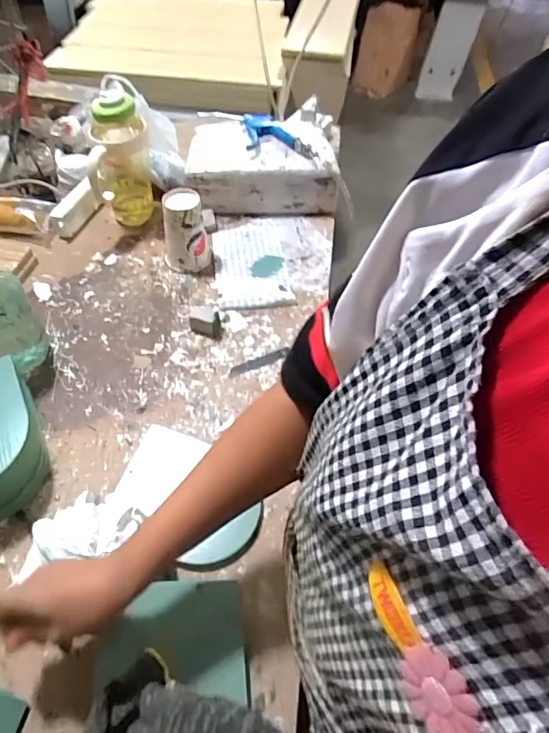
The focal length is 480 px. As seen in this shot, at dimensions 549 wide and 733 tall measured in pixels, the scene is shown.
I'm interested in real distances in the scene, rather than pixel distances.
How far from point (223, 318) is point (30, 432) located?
0.348 metres

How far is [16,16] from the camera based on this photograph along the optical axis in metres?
0.873

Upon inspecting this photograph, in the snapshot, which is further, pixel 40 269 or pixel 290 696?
pixel 40 269

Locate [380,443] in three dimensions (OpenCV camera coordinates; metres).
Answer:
(0.053, 0.039, 0.271)

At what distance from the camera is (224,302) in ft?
2.594

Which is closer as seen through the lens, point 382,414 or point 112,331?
point 382,414

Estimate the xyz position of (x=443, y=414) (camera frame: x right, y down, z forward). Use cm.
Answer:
(7.5, 2.1, 24.1)

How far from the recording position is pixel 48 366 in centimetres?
71.2

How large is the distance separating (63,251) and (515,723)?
0.910 metres

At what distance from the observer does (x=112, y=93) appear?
76.5 cm

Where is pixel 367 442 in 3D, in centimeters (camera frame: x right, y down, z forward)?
(4.8, 4.0, 27.7)

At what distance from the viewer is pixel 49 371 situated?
2.318 ft

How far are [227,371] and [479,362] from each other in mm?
517

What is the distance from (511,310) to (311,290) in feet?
1.974

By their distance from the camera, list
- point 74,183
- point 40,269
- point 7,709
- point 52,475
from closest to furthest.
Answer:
point 7,709 < point 52,475 < point 40,269 < point 74,183

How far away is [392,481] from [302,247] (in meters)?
0.699

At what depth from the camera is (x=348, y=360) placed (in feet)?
1.073

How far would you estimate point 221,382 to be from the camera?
704mm

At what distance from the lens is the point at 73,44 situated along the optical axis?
183.5 centimetres

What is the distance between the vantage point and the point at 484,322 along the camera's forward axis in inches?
9.23

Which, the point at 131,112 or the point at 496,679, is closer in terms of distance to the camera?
the point at 496,679

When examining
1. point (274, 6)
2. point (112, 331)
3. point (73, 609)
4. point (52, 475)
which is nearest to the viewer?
point (73, 609)

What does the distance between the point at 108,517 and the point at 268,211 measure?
0.668 meters
